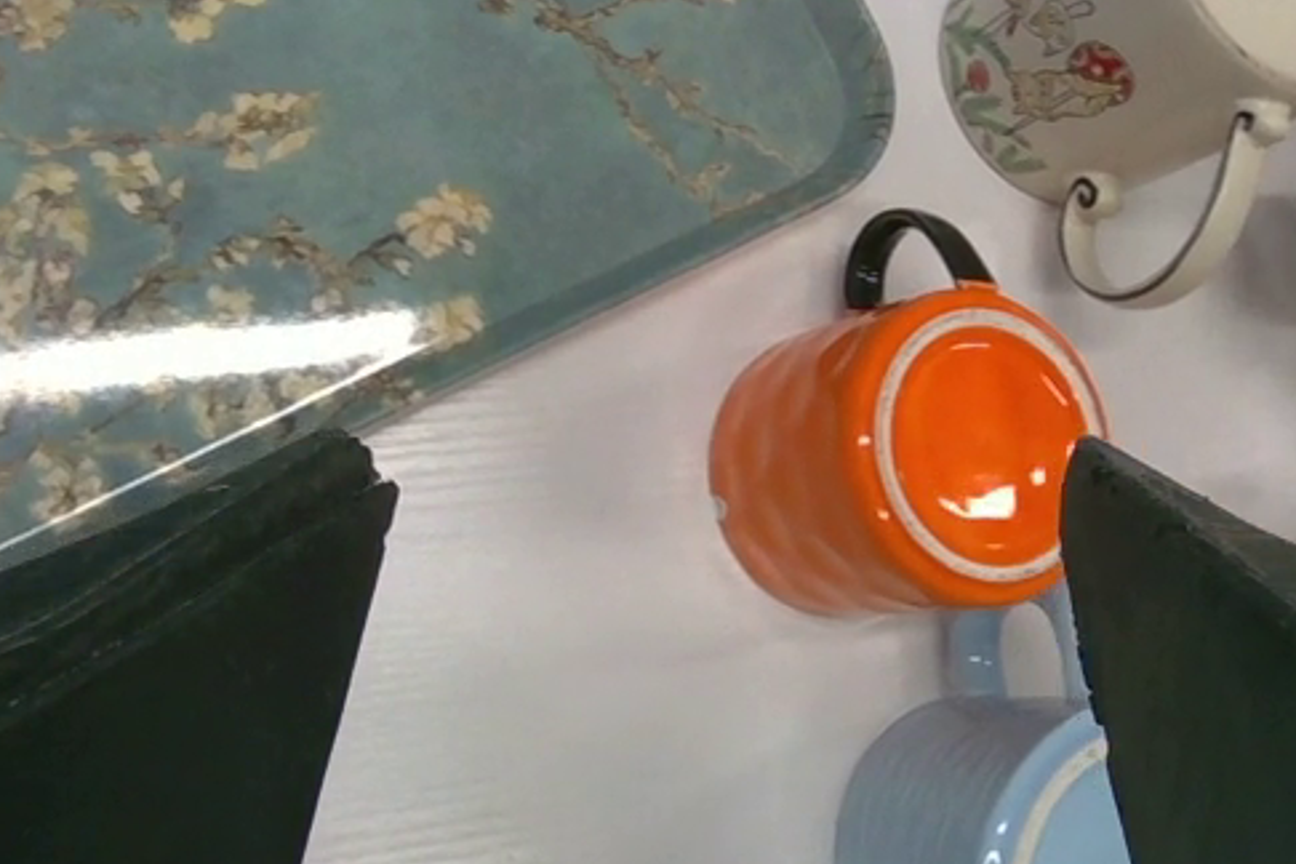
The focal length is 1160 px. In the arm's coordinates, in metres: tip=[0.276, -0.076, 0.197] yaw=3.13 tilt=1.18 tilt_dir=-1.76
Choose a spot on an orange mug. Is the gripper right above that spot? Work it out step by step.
Orange mug: at (905, 420)
Going straight down, the gripper lands at: (464, 541)
Gap right in the picture ≈ 0.092 m
Gap up in the picture ≈ 0.028 m
Picture right, in the arm's axes = (cos(yaw), sin(yaw)) = (cos(3.13), sin(3.13)) = (-1.000, 0.012)
Picture up, in the arm's axes = (-sin(yaw), cos(yaw)) = (-0.012, -1.000)
Move = gap right × picture right + gap up × picture up = 0.092 × (-1.000, 0.012) + 0.028 × (-0.012, -1.000) = (-0.092, -0.027) m
Target = tip + move = (0.276, -0.076) + (-0.092, -0.027) = (0.184, -0.103) m
Length of the move = √((-0.092)² + (-0.027)²) = 0.096 m
Lined up (within 0.02 m)? 0.096 ≥ 0.02, so no
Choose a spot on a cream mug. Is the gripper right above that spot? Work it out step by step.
Cream mug: at (1172, 20)
Going straight down, the gripper lands at: (464, 541)
Gap right in the picture ≈ 0.170 m
Gap up in the picture ≈ 0.147 m
Picture right, in the arm's axes = (cos(yaw), sin(yaw)) = (cos(3.13), sin(3.13)) = (-1.000, 0.012)
Picture up, in the arm's axes = (-sin(yaw), cos(yaw)) = (-0.012, -1.000)
Move = gap right × picture right + gap up × picture up = 0.170 × (-1.000, 0.012) + 0.147 × (-0.012, -1.000) = (-0.172, -0.145) m
Target = tip + move = (0.276, -0.076) + (-0.172, -0.145) = (0.104, -0.221) m
Length of the move = √((-0.172)² + (-0.145)²) = 0.225 m
Lined up (within 0.02 m)? 0.225 ≥ 0.02, so no
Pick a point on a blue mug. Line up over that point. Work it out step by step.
Blue mug: at (982, 846)
Going straight down, the gripper lands at: (464, 541)
Gap right in the picture ≈ 0.115 m
Gap up in the picture ≈ -0.073 m
Picture right, in the arm's axes = (cos(yaw), sin(yaw)) = (cos(3.13), sin(3.13)) = (-1.000, 0.012)
Picture up, in the arm's axes = (-sin(yaw), cos(yaw)) = (-0.012, -1.000)
Move = gap right × picture right + gap up × picture up = 0.115 × (-1.000, 0.012) + (-0.073) × (-0.012, -1.000) = (-0.114, 0.074) m
Target = tip + move = (0.276, -0.076) + (-0.114, 0.074) = (0.162, -0.002) m
Length of the move = √((-0.114)² + 0.074²) = 0.136 m
Already lined up (within 0.02 m)? 0.136 ≥ 0.02, so no
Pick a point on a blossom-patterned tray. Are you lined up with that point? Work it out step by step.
Blossom-patterned tray: at (238, 25)
Going straight down, the gripper lands at: (464, 541)
Gap right in the picture ≈ -0.074 m
Gap up in the picture ≈ 0.136 m
Picture right, in the arm's axes = (cos(yaw), sin(yaw)) = (cos(3.13), sin(3.13)) = (-1.000, 0.012)
Picture up, in the arm's axes = (-sin(yaw), cos(yaw)) = (-0.012, -1.000)
Move = gap right × picture right + gap up × picture up = -0.074 × (-1.000, 0.012) + 0.136 × (-0.012, -1.000) = (0.072, -0.137) m
Target = tip + move = (0.276, -0.076) + (0.072, -0.137) = (0.348, -0.213) m
Length of the move = √(0.072² + (-0.137)²) = 0.155 m
Lined up (within 0.02 m)? 0.155 ≥ 0.02, so no
